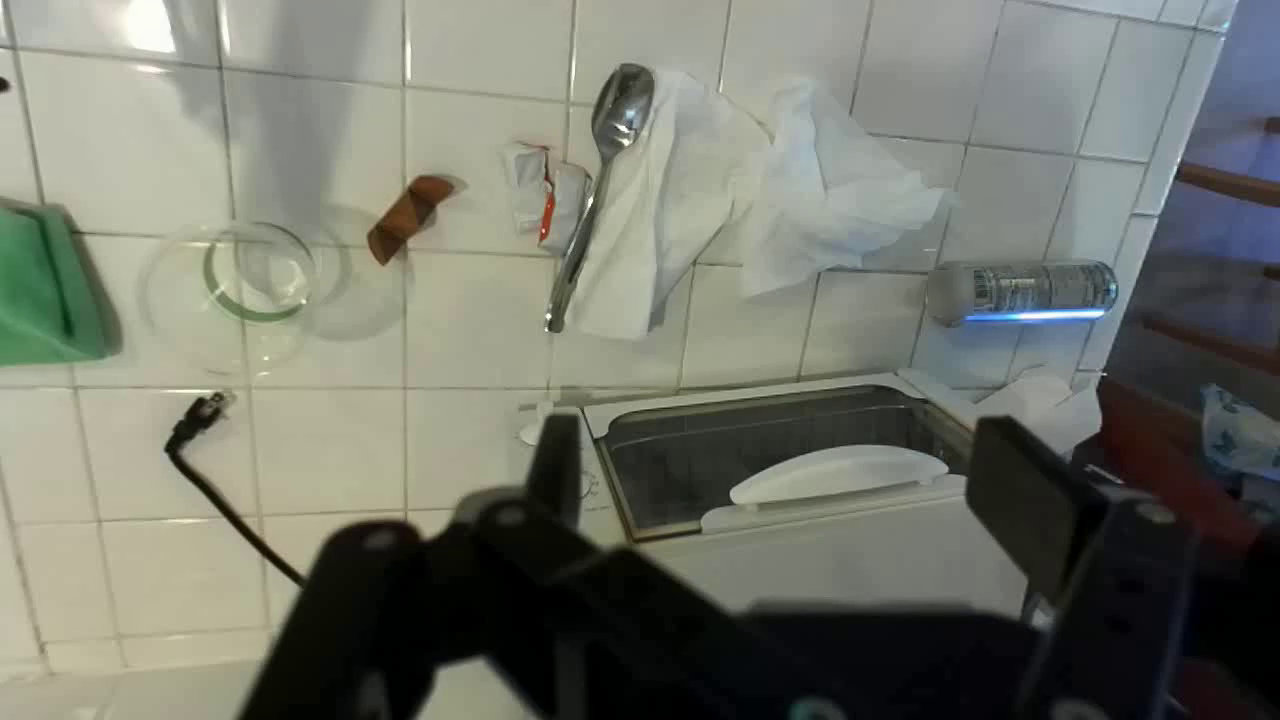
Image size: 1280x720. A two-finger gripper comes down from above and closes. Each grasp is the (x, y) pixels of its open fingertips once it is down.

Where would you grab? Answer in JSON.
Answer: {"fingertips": [[382, 188], [431, 233]]}

